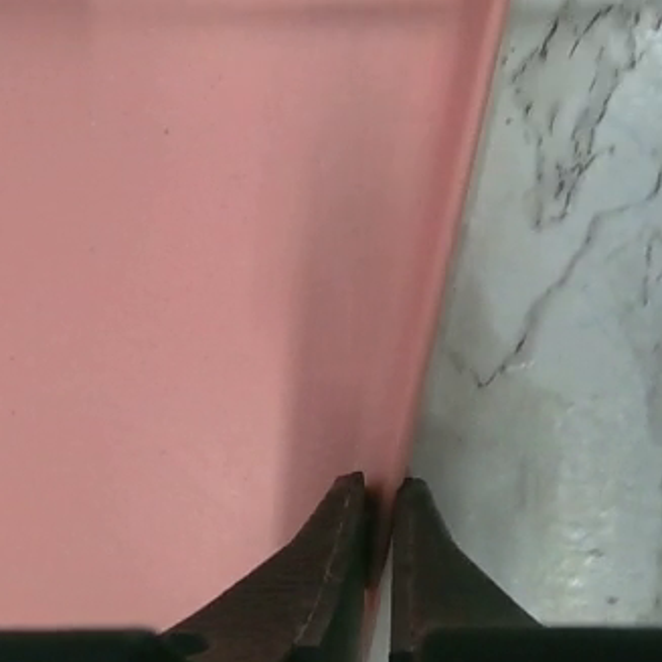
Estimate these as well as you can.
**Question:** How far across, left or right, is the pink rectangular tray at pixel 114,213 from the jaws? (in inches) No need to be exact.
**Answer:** Left: 2 in.

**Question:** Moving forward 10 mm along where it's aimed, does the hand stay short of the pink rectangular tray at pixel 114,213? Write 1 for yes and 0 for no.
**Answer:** 1

